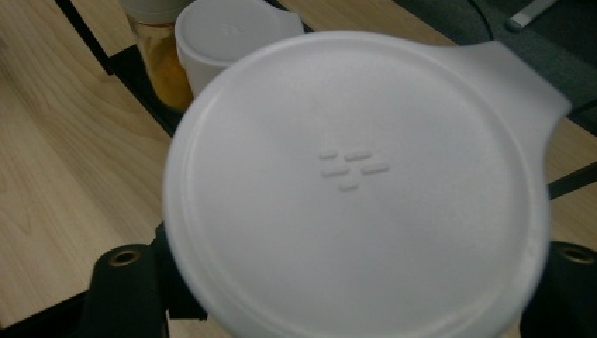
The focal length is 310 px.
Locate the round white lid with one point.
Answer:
[359,183]

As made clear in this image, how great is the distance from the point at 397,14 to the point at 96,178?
39.8 centimetres

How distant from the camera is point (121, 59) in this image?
0.315 m

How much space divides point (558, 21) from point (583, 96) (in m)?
0.450

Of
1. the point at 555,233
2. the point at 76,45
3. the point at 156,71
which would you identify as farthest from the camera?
the point at 76,45

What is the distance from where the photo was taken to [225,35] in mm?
164

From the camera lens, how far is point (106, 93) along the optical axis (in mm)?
312

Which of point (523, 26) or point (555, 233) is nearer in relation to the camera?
point (555, 233)

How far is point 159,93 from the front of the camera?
0.268m

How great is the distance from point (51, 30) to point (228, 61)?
1.067 feet

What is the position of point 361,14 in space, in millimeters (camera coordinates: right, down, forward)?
(82, -200, 396)

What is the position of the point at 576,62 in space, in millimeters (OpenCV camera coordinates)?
(1201, -458, 1312)

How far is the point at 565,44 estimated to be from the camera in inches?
53.47

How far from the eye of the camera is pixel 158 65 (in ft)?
0.776

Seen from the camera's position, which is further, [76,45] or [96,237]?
[76,45]

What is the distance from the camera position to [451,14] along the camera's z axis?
1382 mm

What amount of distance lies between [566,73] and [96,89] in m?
1.681

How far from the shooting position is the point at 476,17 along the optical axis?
1.389 m
